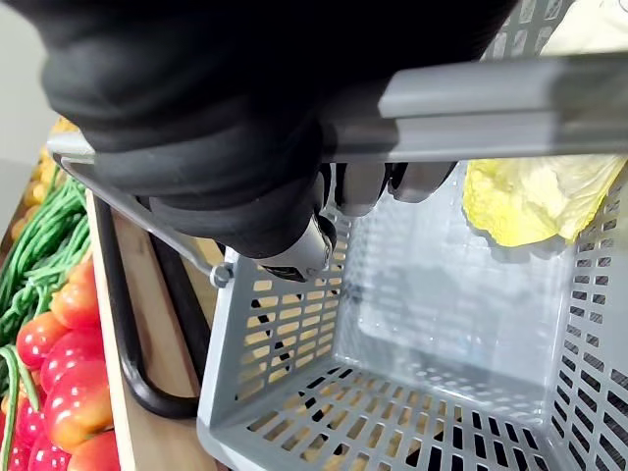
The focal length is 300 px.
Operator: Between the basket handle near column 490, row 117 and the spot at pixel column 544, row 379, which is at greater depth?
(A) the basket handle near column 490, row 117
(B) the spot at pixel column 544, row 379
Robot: B
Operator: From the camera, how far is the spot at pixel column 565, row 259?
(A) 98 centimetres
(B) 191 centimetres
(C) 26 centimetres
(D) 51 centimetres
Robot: C
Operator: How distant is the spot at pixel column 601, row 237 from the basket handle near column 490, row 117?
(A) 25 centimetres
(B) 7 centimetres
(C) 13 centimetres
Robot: A
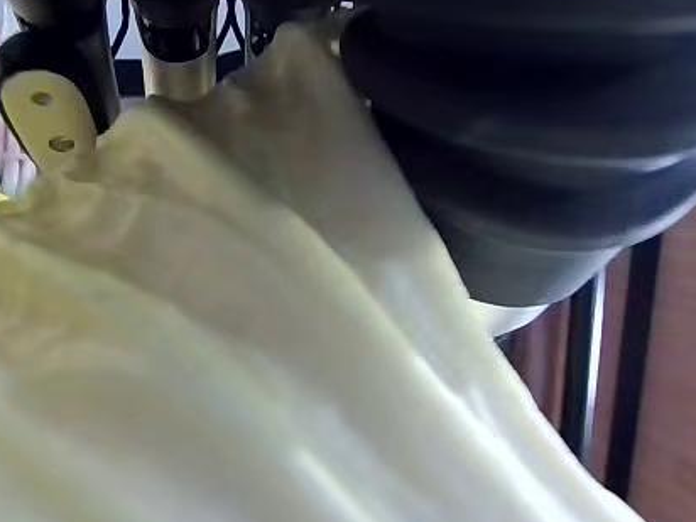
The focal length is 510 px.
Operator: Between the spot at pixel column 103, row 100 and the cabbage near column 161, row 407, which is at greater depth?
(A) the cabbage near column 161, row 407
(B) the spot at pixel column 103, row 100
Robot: B
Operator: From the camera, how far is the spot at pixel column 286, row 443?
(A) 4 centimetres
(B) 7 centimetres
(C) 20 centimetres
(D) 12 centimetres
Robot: B
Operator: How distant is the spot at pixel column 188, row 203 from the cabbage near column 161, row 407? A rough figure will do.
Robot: 3 centimetres
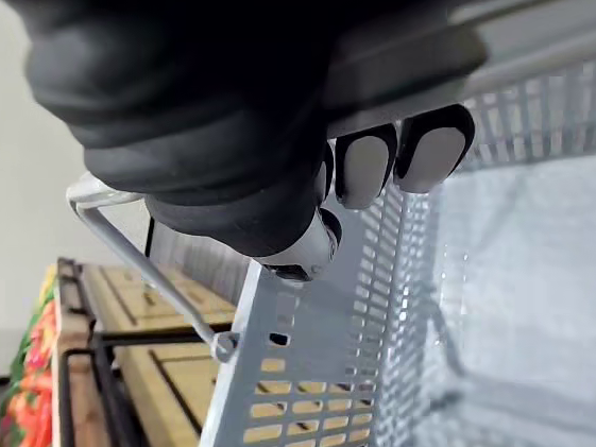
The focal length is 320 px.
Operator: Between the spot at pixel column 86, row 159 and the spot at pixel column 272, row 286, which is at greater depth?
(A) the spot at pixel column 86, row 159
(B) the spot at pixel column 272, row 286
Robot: B
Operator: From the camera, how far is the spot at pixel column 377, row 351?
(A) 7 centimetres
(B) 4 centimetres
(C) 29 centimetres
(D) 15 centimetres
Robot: C
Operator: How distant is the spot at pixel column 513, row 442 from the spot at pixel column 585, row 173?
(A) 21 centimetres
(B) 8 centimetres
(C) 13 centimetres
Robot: A
